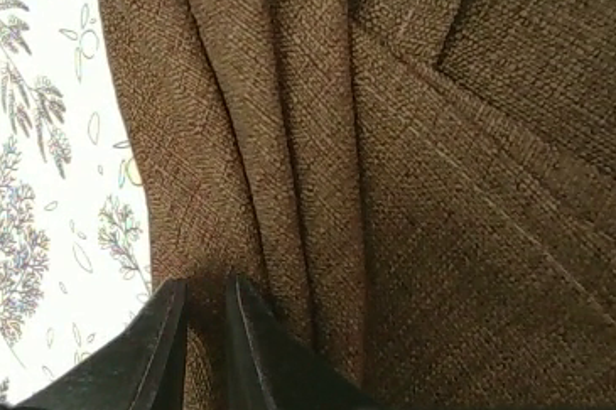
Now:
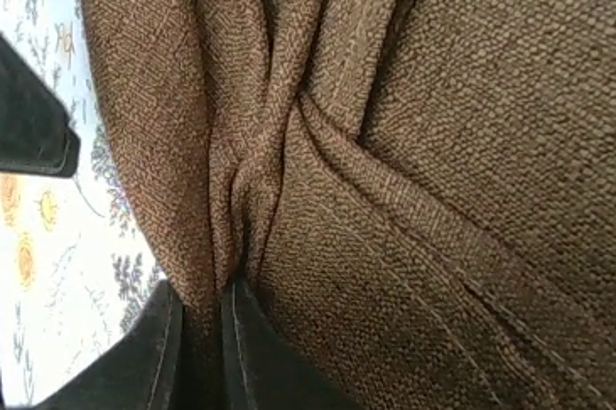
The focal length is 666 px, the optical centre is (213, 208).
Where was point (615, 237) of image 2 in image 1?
moved
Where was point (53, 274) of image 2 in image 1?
out of view
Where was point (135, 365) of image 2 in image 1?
on the gripper
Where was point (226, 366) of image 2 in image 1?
on the gripper
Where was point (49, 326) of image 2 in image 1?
out of view
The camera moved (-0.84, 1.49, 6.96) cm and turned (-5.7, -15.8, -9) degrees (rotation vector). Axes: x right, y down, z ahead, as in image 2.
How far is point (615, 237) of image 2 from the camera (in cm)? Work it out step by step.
Match in image 1: it moved, so can't triangulate
Depth by eye ≈ 8.7 cm
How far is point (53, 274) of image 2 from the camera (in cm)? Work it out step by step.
Match in image 1: out of view, so can't triangulate
Depth by eye ≈ 26.9 cm
